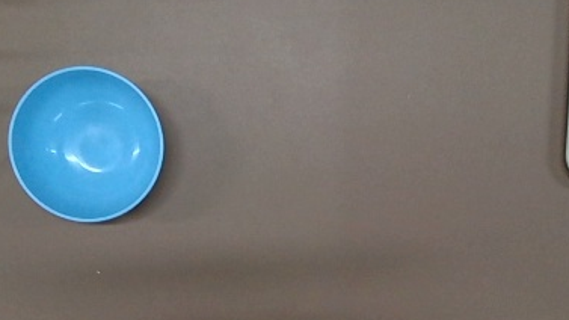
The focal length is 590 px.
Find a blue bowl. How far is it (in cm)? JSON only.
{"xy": [86, 142], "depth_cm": 55.0}
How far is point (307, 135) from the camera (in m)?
0.564
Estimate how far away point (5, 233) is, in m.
0.571
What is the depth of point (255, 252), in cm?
57.7
